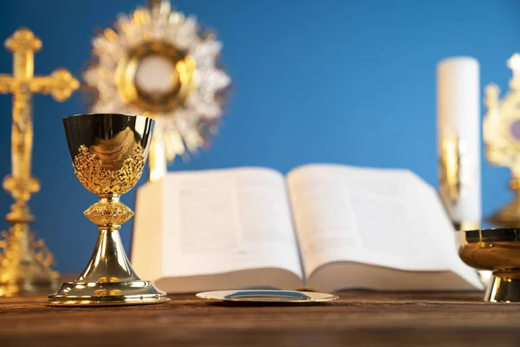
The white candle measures 7.0 cm across.
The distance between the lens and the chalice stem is 111.2 cm.
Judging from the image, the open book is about 44.2 cm long.
